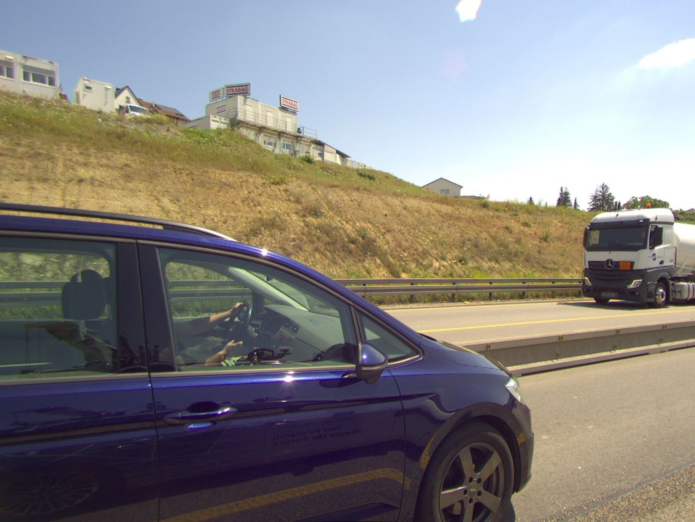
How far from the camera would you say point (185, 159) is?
22.7 meters

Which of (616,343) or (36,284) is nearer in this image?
(36,284)

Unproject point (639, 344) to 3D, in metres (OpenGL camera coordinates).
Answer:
(5.02, -1.38, -7.23)

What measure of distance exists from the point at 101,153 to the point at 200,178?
176 inches

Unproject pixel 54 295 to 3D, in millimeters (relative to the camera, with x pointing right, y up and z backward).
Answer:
(-1011, -114, -1502)

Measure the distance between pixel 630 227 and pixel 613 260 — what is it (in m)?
2.45

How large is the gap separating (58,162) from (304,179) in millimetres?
12096

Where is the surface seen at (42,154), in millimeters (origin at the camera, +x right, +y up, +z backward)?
(-13181, 4415, -18890)

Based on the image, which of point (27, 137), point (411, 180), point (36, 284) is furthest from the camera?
point (411, 180)

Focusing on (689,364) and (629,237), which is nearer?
(689,364)

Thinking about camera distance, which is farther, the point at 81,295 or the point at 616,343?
the point at 616,343

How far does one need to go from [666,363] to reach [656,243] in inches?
474

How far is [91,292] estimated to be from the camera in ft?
4.93

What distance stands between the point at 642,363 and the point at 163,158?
72.2ft

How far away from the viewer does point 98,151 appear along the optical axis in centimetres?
2070

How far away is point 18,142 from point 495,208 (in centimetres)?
2889

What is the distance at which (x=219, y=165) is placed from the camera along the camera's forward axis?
2346cm

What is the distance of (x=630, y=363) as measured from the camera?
6.34 meters

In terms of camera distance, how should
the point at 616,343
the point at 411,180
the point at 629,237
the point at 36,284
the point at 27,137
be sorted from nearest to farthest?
the point at 36,284
the point at 616,343
the point at 629,237
the point at 27,137
the point at 411,180

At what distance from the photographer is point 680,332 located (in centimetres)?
821

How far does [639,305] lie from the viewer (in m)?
15.0

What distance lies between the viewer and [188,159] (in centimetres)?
2273

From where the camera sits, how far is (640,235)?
1662cm
